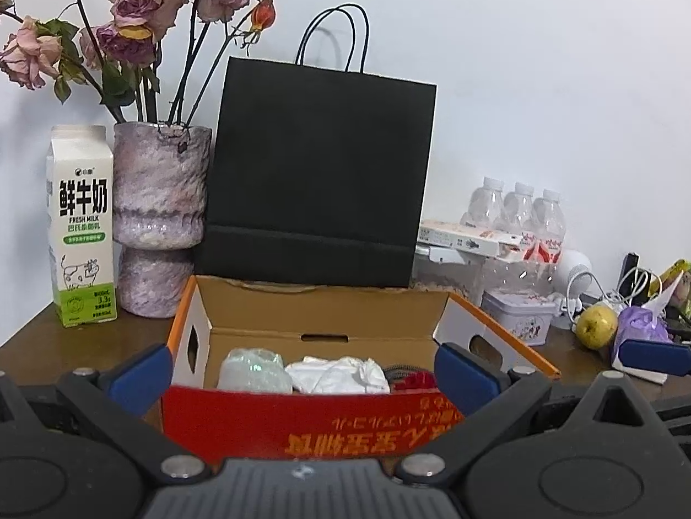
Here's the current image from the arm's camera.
[request] hey which is further back, the rose at (28, 54) or the cardboard box at (295, 321)
[reply] the cardboard box
[request] Depth reading at the black paper bag at (316, 176)?
[reply] ~46.5 centimeters
[request] Tell me if the black paper bag at (316, 176) is wider than 60 centimeters.
[reply] no
[request] distance from camera to the milk carton at (80, 156)?
[reply] ~39.5 centimeters
